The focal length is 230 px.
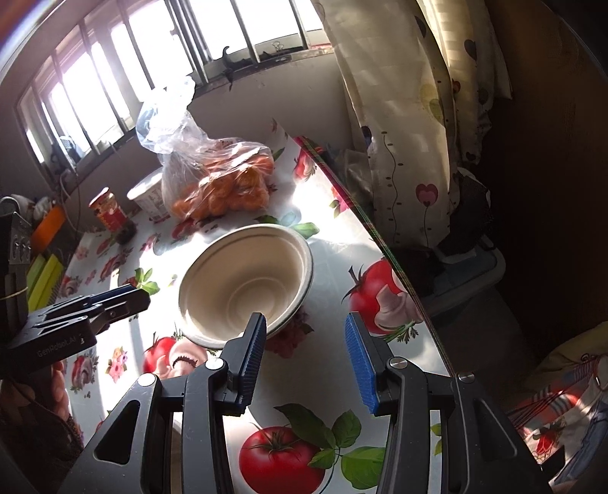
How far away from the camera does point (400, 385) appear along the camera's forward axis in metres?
0.066

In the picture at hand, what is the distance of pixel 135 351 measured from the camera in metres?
0.226

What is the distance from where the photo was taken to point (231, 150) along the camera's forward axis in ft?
1.164

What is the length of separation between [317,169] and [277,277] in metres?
0.171

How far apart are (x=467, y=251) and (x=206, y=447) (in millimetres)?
657

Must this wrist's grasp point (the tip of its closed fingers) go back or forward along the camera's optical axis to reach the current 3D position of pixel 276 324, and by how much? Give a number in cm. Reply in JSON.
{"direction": "forward", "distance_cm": 2.0}

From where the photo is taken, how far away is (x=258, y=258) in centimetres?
23.6

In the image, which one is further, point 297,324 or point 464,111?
point 464,111

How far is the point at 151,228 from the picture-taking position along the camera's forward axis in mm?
438

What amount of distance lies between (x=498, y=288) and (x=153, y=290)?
107.2 cm

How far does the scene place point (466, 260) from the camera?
20.44 inches

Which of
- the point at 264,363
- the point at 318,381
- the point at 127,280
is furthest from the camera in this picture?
the point at 127,280

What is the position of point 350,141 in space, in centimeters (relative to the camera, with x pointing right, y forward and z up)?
(13.5, 60.0, 33.6)

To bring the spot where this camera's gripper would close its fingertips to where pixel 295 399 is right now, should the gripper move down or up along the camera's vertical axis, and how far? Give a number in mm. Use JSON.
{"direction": "down", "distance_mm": 74}

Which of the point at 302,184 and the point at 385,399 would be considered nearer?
the point at 385,399

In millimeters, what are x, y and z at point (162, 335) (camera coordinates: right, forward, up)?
(-170, 233, -92)

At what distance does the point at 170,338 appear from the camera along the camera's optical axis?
0.749 feet

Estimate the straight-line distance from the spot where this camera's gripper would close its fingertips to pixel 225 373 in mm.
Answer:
63

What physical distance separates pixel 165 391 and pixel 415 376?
88 mm

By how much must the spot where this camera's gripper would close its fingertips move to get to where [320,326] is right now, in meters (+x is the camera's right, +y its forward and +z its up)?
(0.014, 0.067, -0.023)

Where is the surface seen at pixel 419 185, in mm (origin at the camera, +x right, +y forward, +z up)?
(201, 356, 127)

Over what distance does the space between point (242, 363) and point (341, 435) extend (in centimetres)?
11.5

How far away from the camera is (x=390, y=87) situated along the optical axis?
28.1cm

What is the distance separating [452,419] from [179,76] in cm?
83.2

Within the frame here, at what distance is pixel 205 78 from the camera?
16.95 inches

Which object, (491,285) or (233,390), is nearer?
(233,390)

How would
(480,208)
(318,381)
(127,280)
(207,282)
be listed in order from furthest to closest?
(480,208)
(127,280)
(207,282)
(318,381)
